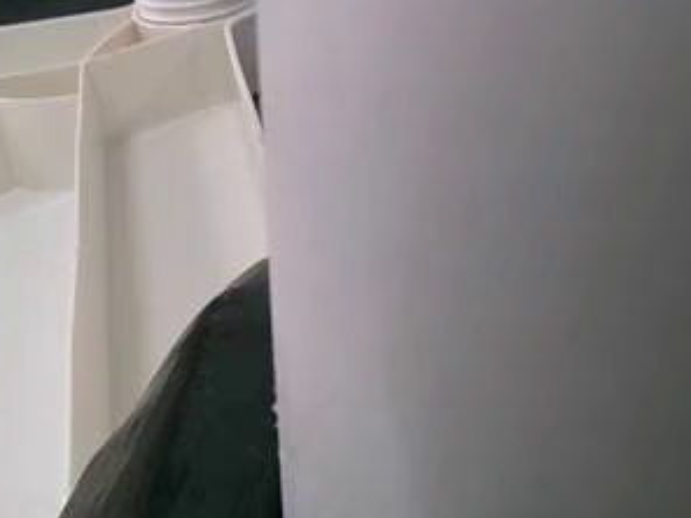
- How much distance separates the camera from the surface at column 155, row 134? Tell me briefly.
- That's 36.3 cm.
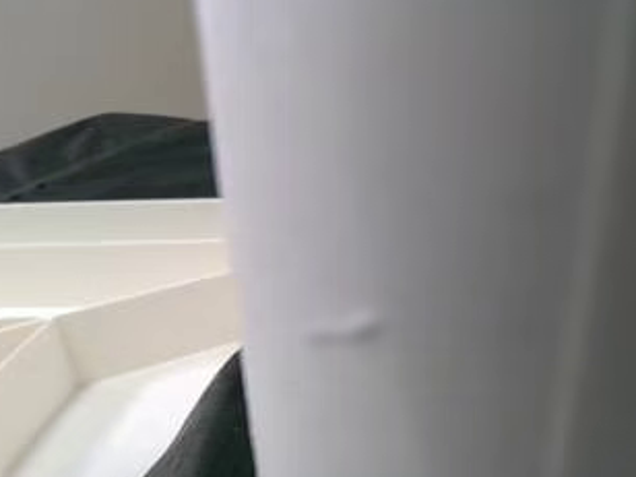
- How much distance separates the camera from the surface at column 252, row 46? Tell me briefly.
- That's 5.3 cm.
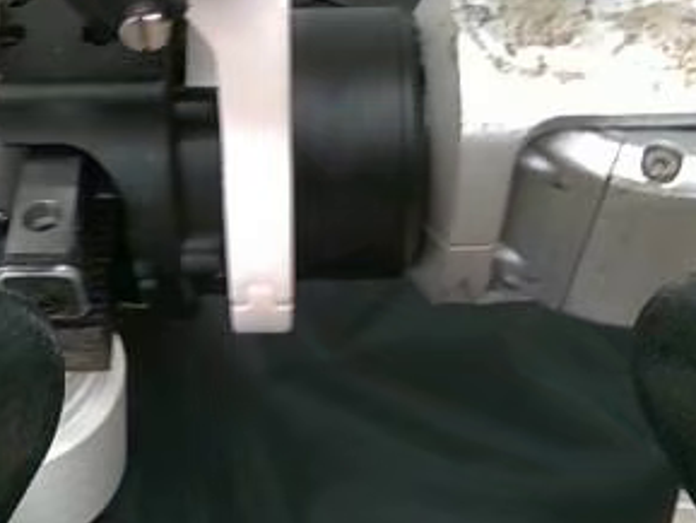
- How much distance separates the camera from the surface at column 677, row 353? Tell me briefly.
- That's 10.0 cm.
